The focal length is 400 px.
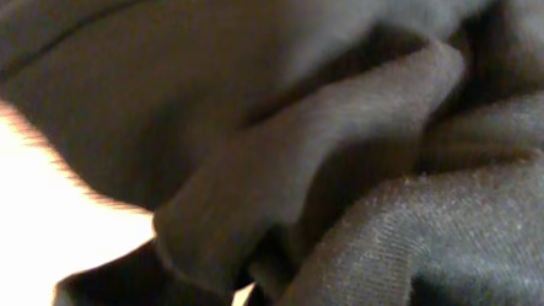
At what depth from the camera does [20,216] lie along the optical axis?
0.810 ft

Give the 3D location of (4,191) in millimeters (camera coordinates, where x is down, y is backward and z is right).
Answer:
(21, -237, -147)

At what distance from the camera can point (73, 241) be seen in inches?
10.18

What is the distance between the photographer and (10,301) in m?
0.282

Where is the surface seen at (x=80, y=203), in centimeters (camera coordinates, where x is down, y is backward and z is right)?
(2.9, -24.5, -11.0)

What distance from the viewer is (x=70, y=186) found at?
9.37 inches

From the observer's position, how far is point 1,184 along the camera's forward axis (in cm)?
23.5

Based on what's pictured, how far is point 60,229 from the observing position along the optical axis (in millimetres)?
253

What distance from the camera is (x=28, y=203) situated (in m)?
0.242

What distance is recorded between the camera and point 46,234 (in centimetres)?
25.5

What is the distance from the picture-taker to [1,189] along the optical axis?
0.777 ft
